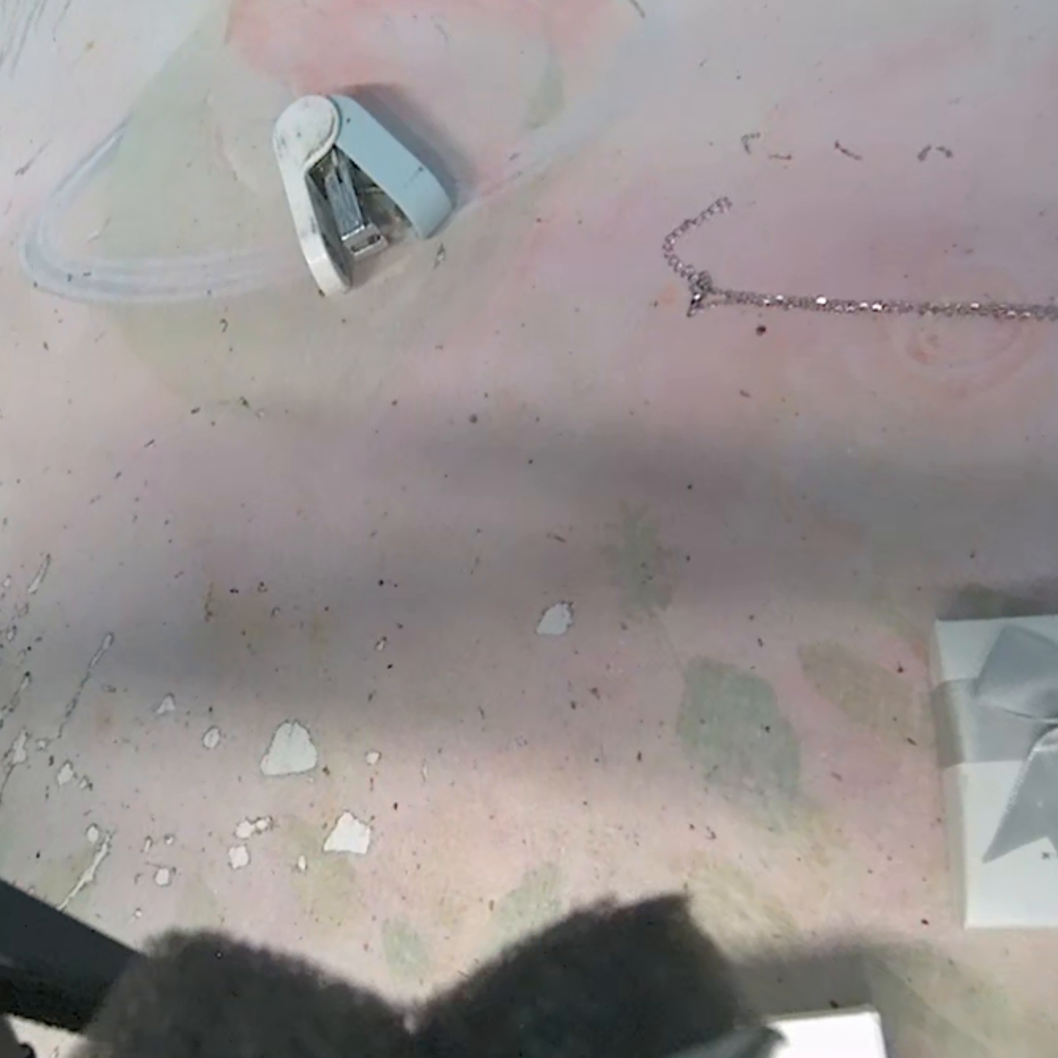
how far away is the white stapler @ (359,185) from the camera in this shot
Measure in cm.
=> The distance between the lens and the white stapler @ (359,185) is 38.7 cm.
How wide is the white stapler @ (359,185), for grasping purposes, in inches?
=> The breadth of the white stapler @ (359,185) is about 1.8 in.
